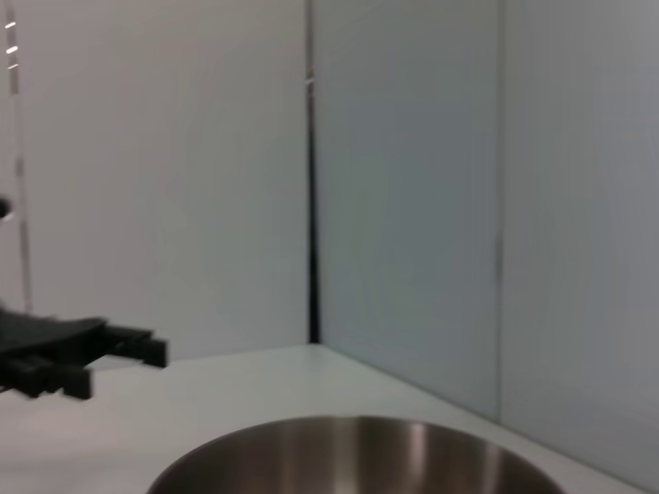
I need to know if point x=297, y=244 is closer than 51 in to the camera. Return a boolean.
True
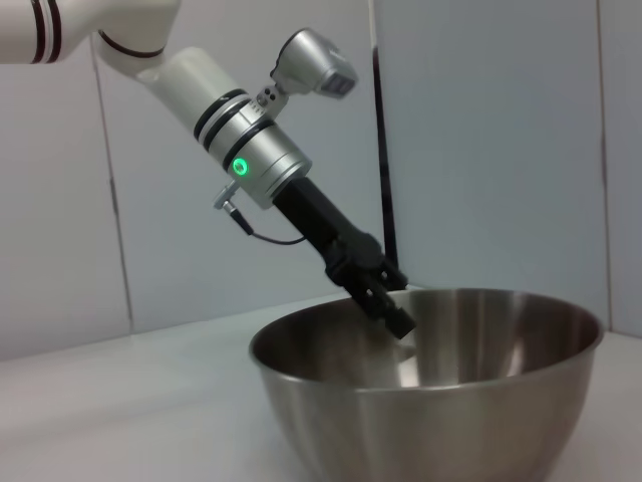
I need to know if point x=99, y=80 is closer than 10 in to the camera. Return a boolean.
False
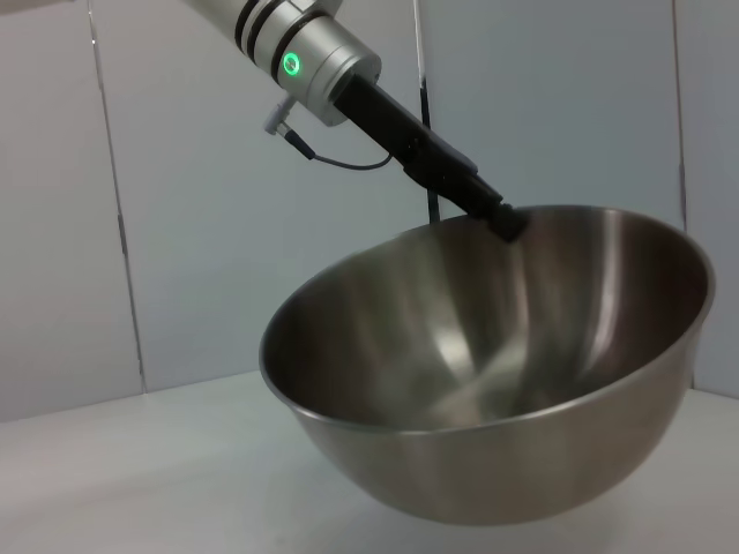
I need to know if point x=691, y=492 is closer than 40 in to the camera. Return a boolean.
True
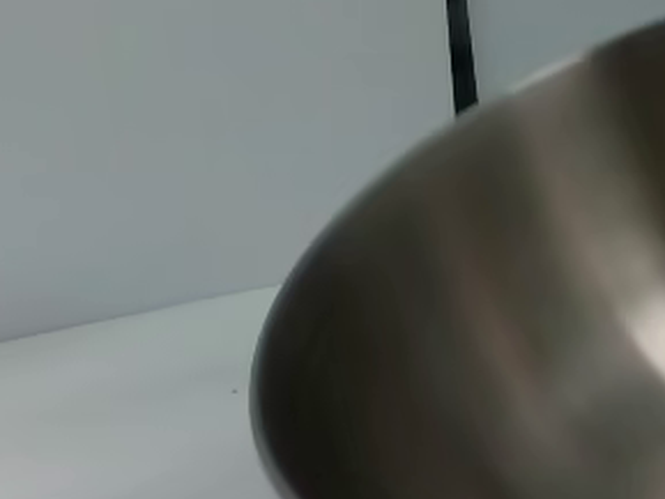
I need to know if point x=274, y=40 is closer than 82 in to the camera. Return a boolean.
True
